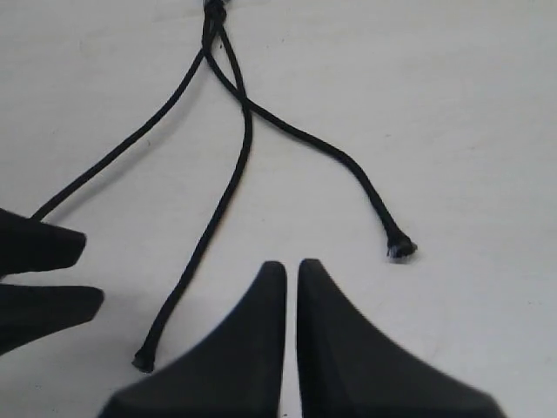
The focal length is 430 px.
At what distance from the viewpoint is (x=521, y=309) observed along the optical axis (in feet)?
0.797

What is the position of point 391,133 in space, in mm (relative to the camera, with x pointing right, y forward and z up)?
(87, 329, 47)

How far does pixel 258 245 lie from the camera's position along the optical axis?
0.306 m

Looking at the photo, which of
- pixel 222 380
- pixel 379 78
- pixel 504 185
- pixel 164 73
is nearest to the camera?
pixel 222 380

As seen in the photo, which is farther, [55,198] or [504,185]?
[55,198]

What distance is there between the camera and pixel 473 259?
26.4 centimetres

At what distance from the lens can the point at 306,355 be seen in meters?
0.093

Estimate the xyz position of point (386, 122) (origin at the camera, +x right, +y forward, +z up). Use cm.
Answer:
(8.5, 33.6, 5.6)

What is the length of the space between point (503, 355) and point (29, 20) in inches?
25.44

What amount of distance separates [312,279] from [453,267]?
7.53 inches

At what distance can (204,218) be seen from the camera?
0.330 m

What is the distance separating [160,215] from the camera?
342 millimetres

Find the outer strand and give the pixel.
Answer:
(348,164)

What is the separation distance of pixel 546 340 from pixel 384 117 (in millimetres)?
186

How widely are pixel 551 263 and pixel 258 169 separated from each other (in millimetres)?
205

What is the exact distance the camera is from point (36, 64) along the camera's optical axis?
507 mm

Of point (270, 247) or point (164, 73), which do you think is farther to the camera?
point (164, 73)

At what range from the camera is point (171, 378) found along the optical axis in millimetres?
61
